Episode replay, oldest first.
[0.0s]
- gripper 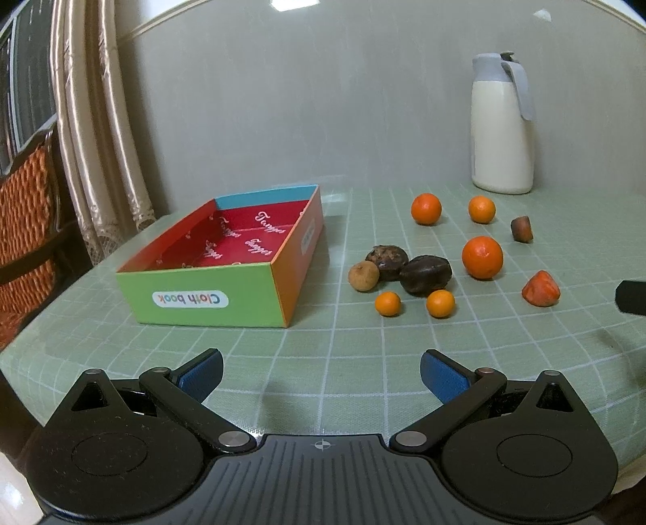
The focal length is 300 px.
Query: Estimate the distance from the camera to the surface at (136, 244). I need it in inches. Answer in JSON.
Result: {"result_in": 19.3}
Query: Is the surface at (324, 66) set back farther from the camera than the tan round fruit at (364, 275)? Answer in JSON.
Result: {"result": true}
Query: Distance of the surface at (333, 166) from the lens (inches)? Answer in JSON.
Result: {"result_in": 23.9}
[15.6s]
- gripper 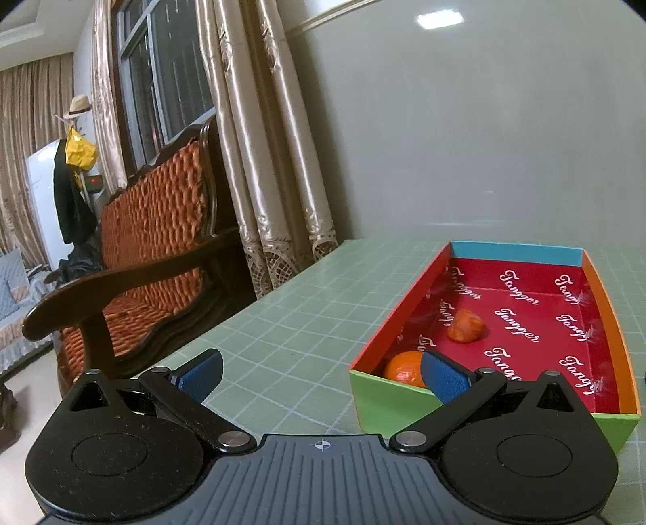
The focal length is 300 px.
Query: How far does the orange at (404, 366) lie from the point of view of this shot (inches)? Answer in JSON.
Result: {"result_in": 7.0}
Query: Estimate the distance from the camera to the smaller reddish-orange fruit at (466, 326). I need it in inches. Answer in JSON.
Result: {"result_in": 9.3}
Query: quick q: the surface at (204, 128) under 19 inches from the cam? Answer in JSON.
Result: {"result": false}
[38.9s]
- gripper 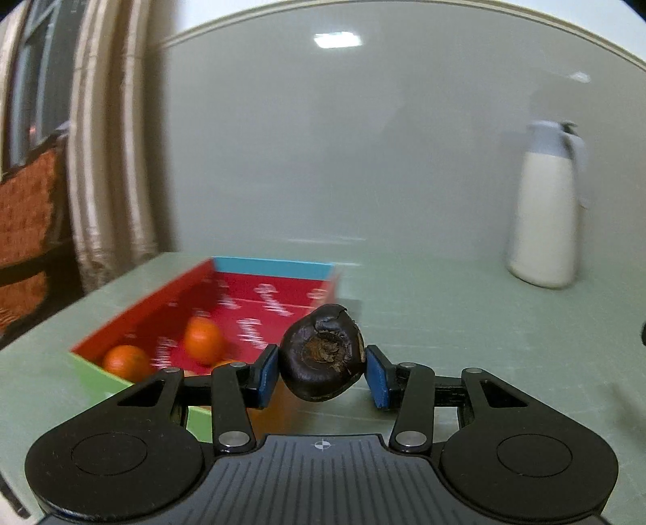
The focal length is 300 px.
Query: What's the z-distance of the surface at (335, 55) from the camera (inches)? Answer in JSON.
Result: {"result_in": 17.7}
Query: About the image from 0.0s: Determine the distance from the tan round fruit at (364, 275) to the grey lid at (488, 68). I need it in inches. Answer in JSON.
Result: {"result_in": 17.6}
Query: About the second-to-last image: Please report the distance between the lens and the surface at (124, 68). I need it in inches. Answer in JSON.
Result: {"result_in": 50.1}
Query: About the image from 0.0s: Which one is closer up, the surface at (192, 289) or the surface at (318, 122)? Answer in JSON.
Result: {"result": "surface at (192, 289)"}
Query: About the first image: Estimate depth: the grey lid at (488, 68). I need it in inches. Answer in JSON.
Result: {"result_in": 14.2}
